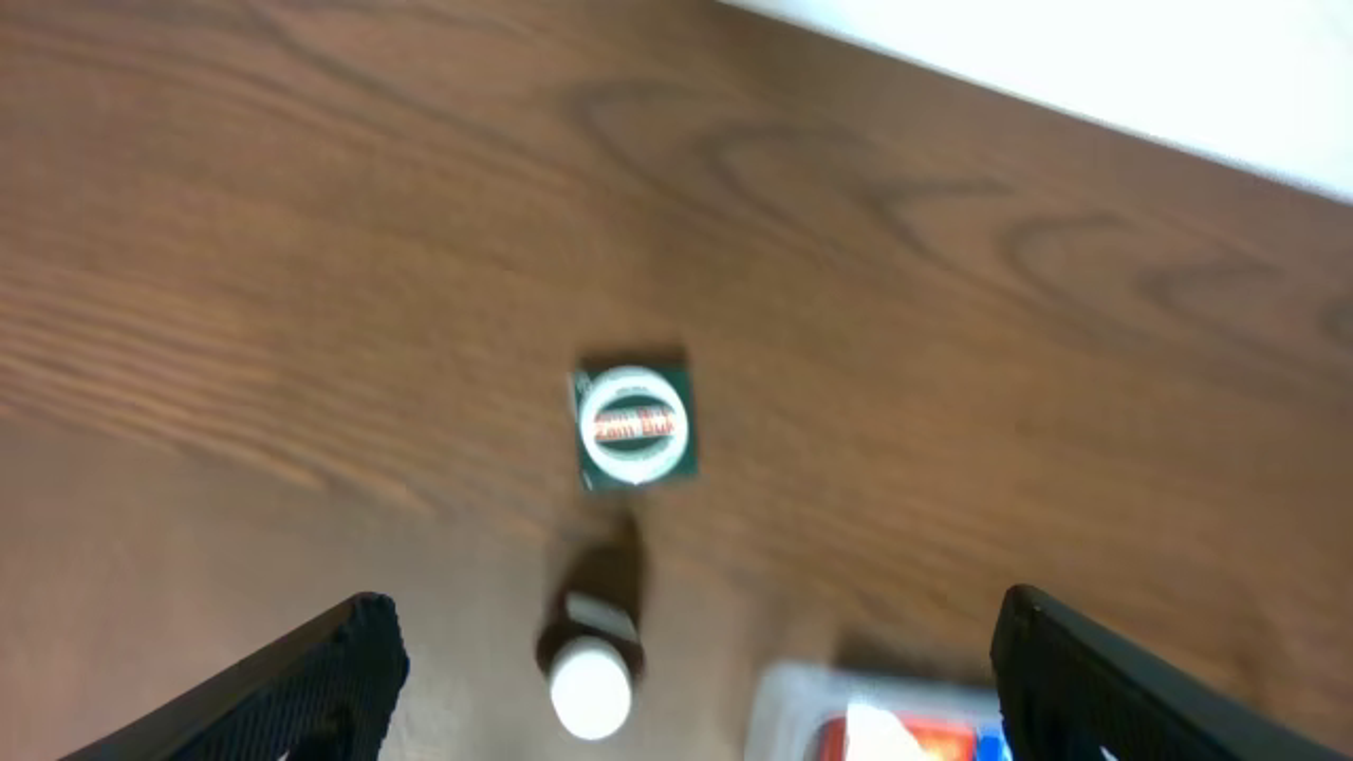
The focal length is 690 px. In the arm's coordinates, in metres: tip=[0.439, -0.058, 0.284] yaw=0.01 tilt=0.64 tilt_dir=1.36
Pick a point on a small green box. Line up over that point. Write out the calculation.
Small green box: pixel (631, 398)
Going straight down, the gripper lands at: (593, 526)
Gap right in the picture ≈ 0.017 m
Gap up in the picture ≈ 0.069 m
Picture right, in the arm's axes = (cos(yaw), sin(yaw)) = (cos(0.01), sin(0.01)) = (1.000, 0.010)
Picture up, in the arm's axes = (-sin(yaw), cos(yaw)) = (-0.010, 1.000)
Move = gap right × picture right + gap up × picture up = 0.017 × (1.000, 0.010) + 0.069 × (-0.010, 1.000) = (0.016, 0.069) m
Target = tip + move = (0.439, -0.058) + (0.016, 0.069) = (0.455, 0.011) m
Length of the move = √(0.016² + 0.069²) = 0.071 m
Lined up already (within 0.02 m)? 0.071 ≥ 0.02, so no
